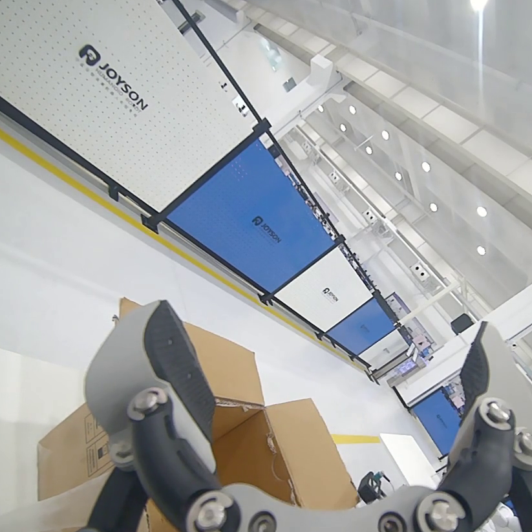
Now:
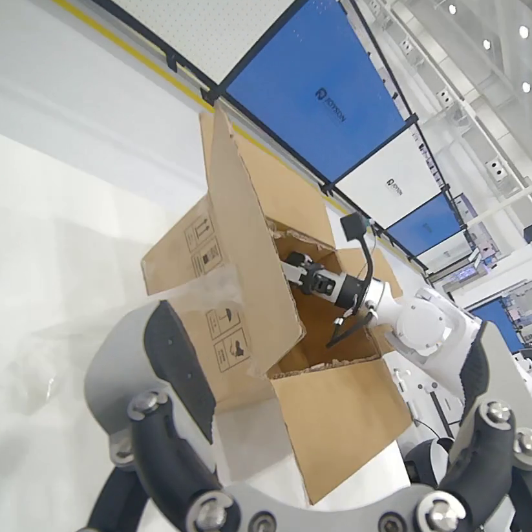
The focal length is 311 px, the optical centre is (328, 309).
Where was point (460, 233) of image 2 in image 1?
[395, 331]
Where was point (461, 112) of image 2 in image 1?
[384, 227]
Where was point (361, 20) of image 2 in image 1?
[290, 166]
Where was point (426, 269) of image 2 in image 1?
[369, 366]
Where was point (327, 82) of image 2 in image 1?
[262, 211]
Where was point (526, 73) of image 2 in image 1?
[432, 197]
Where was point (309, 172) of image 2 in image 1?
[248, 284]
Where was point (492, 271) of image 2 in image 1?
[430, 363]
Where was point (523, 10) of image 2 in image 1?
[423, 151]
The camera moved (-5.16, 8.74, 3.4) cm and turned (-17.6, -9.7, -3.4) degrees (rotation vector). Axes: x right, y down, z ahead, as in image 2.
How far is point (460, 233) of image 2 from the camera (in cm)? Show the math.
In image 1: (395, 331)
Lens distortion: small
Corrected for the turn = (395, 331) rotated by (17.6, 9.7, 3.4) degrees = (457, 238)
Shift in y = 238 - 233 = 5 px, too small to triangulate
Depth by eye ≈ 534.7 cm
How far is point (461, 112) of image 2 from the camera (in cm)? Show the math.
In image 1: (384, 227)
Lens distortion: too large to triangulate
Depth by eye ≈ 769.6 cm
